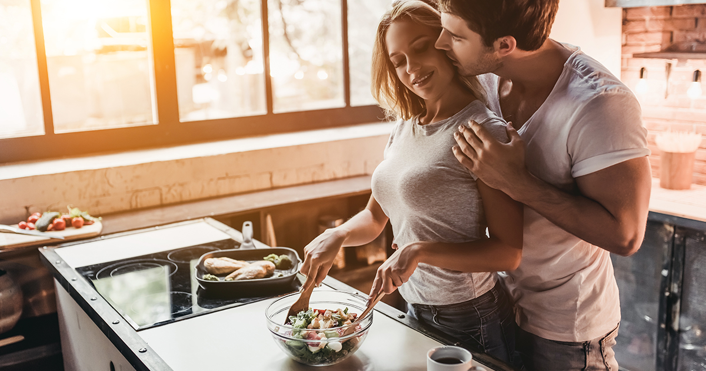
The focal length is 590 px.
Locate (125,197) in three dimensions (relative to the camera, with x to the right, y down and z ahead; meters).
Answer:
(-1.17, 0.06, 3.05)

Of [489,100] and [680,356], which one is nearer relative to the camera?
[489,100]

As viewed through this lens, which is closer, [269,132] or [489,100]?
[489,100]

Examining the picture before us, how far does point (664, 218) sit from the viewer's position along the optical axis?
9.44 feet

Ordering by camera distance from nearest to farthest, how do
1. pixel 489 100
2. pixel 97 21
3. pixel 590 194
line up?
1. pixel 590 194
2. pixel 489 100
3. pixel 97 21

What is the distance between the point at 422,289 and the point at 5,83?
2627 mm

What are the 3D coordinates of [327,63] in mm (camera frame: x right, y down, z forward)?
(-179, -849, 4133)

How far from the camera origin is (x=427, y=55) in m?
1.51

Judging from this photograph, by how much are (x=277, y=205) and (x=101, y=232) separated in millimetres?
872

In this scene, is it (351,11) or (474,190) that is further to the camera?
(351,11)

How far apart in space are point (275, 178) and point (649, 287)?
211cm

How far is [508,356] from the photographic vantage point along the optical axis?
1.56 m

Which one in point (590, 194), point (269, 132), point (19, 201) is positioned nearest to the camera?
point (590, 194)

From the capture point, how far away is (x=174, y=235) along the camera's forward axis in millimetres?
2500

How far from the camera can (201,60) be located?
3686 mm

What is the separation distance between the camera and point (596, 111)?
4.19 ft

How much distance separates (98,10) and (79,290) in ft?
6.47

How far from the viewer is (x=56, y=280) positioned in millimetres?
2244

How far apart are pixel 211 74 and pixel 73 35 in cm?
83

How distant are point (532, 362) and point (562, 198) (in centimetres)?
52

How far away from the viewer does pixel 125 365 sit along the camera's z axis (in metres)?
1.59

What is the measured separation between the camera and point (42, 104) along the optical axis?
10.2 feet

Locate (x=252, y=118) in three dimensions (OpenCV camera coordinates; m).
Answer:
(-0.65, -0.43, 3.80)
